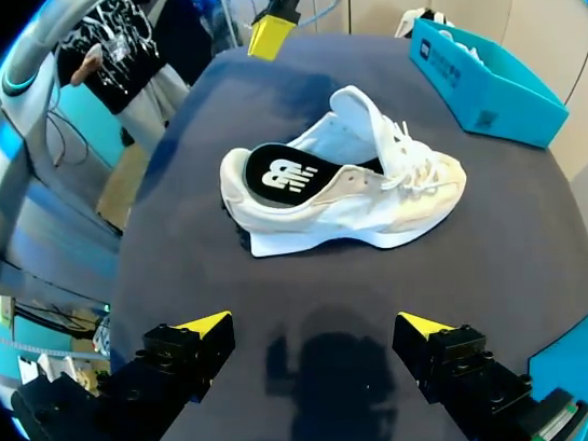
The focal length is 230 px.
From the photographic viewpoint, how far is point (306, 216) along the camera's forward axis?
0.641 ft

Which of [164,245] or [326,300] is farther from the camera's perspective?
[164,245]

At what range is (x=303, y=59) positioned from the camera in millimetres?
515

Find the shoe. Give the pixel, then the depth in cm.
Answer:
(343,190), 18.1 cm

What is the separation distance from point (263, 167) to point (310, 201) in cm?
6.2

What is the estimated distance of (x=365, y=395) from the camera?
178mm

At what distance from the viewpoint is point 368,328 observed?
0.213 m

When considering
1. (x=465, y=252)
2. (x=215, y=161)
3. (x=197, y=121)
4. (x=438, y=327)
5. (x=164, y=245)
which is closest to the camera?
(x=438, y=327)

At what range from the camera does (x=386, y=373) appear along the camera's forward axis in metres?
0.185

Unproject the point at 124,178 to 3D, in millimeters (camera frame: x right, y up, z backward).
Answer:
(-1615, 419, -1688)

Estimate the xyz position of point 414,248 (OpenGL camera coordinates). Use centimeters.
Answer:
(14.4, -3.2, -24.3)

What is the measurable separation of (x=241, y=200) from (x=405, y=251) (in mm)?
192

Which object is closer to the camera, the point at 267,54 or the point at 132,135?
the point at 267,54

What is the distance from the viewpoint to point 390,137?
0.493 ft

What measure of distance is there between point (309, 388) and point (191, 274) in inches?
8.00

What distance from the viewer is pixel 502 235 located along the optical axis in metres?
0.223

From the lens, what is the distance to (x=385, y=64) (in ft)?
1.514

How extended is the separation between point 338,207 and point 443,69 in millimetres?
445
